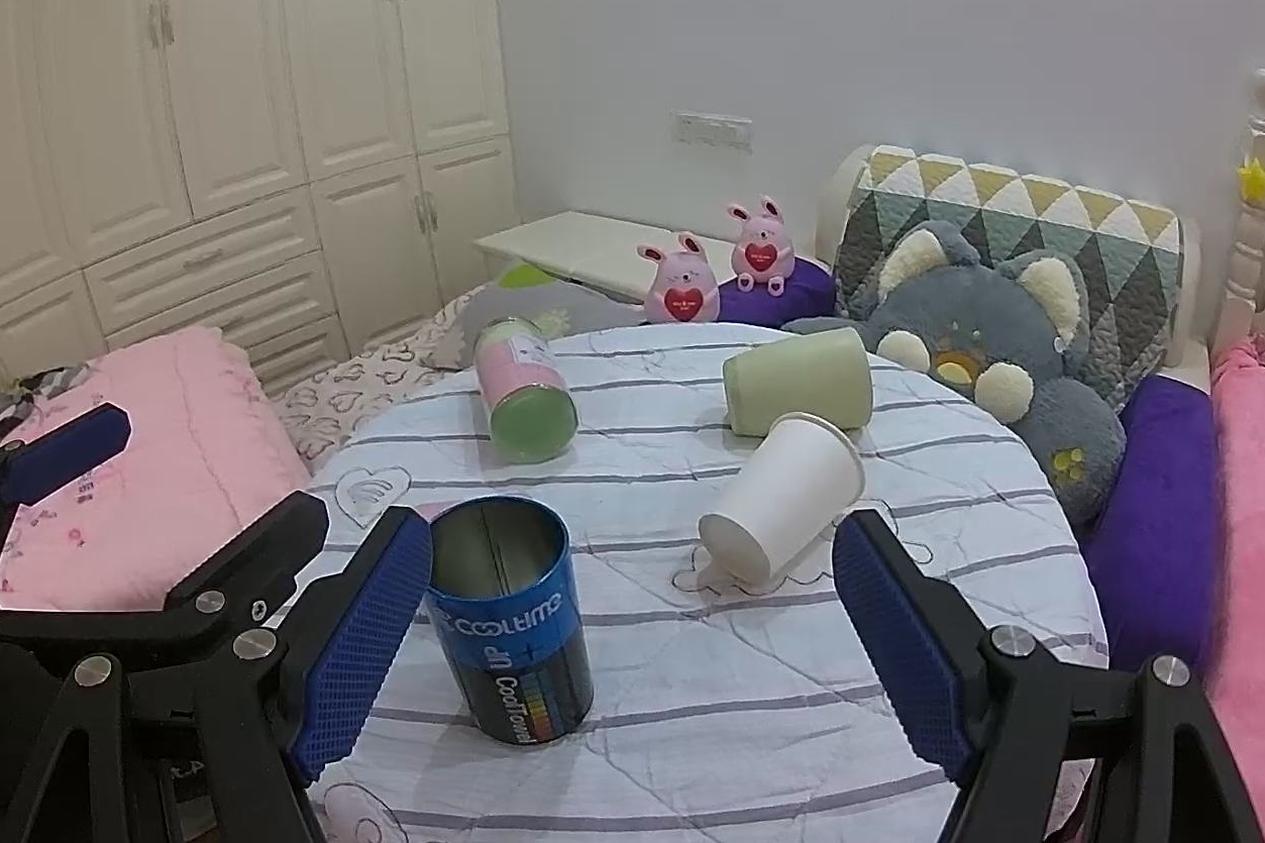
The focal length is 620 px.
Does reaching the grey plush cat with the camera take a longer move than reaching the white paper cup at 782,508? Answer: yes
From the camera's own point of view, is the grey plush cat toward its right or left? Answer: right
If this photo were converted to a disparity image with closer points shown lighter, which would be lighter, the grey plush cat or the white paper cup at 782,508? Answer: the white paper cup
Scanning the image like a line of English text, which would you come to first, the grey plush cat or the pale green cup at 798,380? Answer: the pale green cup
